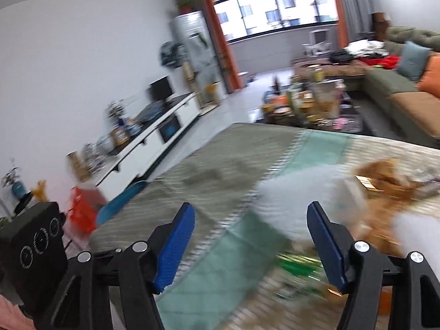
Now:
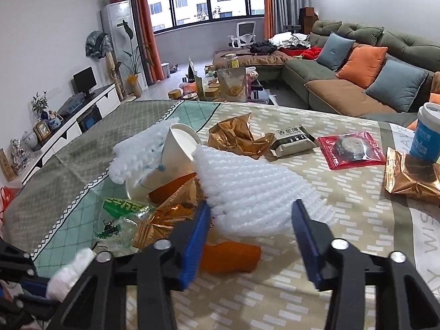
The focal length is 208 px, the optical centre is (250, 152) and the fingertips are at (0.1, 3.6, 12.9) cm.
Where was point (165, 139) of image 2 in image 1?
[339, 192]
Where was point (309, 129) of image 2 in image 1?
[434, 170]
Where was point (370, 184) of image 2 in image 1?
out of view
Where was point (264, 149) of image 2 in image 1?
[408, 195]
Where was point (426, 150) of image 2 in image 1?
out of view
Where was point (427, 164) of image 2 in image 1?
out of view
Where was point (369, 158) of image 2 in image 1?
out of view
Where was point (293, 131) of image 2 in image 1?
[422, 172]
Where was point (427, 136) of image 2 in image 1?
out of view
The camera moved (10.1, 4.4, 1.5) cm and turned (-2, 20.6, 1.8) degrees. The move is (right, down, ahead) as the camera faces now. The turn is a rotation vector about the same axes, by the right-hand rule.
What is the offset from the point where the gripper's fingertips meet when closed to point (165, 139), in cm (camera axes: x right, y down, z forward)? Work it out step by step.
Same point in image 1: (339, 192)
Lens distortion: too large to triangulate
Estimated depth: about 19.1 cm
Right of the camera: about -8.3 cm
Down from the camera: about -1.3 cm
Offset = (right, down, depth) - fingertips = (-8.3, -1.3, 19.1) - (0.1, 3.6, 12.9) = (-8.4, -4.9, 6.2) cm
Is that point where the fingertips would close? no
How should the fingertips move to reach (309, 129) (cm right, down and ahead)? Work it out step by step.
Same point in image 1: (434, 170)
Lens distortion: too large to triangulate
Estimated depth: about 28.6 cm
Right of the camera: about 8.4 cm
Down from the camera: about -3.3 cm
Offset = (right, down, depth) - fingertips = (8.4, -3.3, 28.6) - (0.1, 3.6, 12.9) = (8.3, -6.9, 15.7) cm
Is that point where the fingertips would close? no
